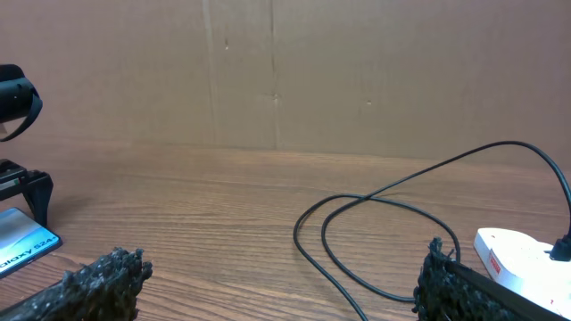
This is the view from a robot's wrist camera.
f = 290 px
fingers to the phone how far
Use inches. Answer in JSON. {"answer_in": 17.7}
